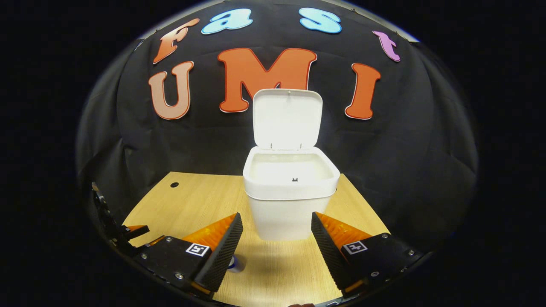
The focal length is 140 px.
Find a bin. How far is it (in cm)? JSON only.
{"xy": [291, 188], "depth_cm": 23.5}
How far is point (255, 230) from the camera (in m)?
0.408
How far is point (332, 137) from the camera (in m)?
0.559
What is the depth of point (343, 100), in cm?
45.6
